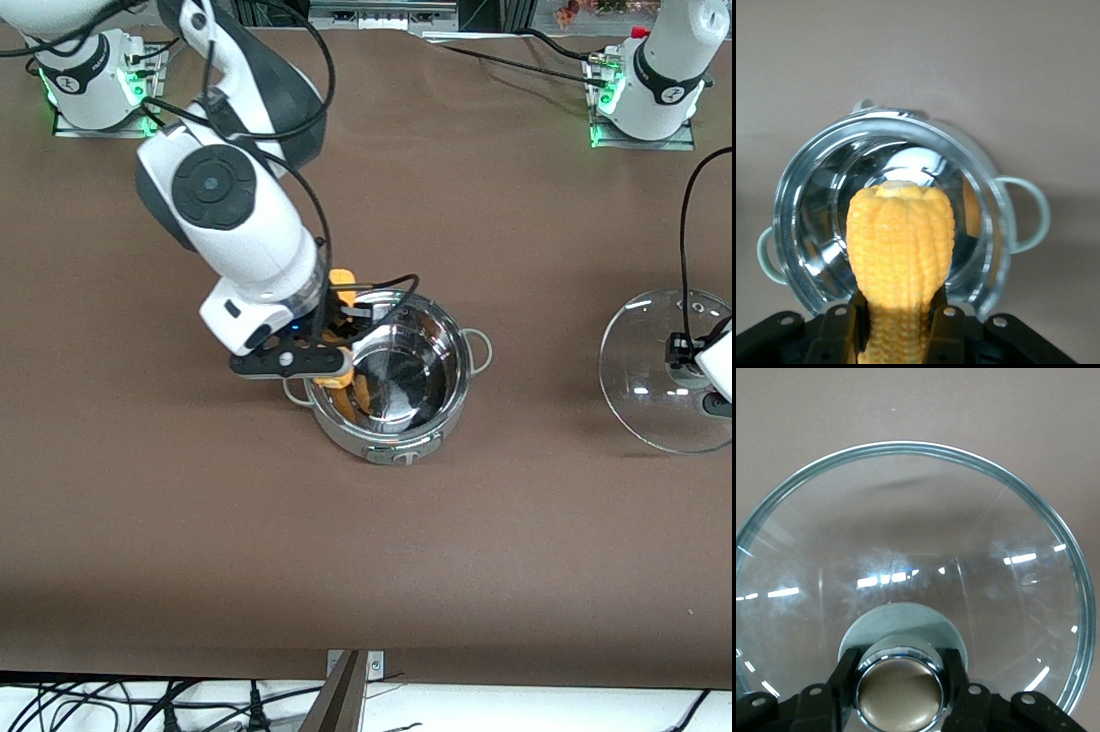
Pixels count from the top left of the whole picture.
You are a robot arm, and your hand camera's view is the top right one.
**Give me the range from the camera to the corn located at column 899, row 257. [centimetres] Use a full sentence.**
In this image, the depth of the corn located at column 899, row 257 is roughly 12.0 centimeters.

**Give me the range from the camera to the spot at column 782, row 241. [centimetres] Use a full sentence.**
In this image, the depth of the spot at column 782, row 241 is roughly 30.7 centimeters.

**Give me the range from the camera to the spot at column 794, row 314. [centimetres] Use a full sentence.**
In this image, the depth of the spot at column 794, row 314 is roughly 11.5 centimeters.

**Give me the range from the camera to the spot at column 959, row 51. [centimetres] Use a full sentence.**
In this image, the depth of the spot at column 959, row 51 is roughly 36.7 centimeters.

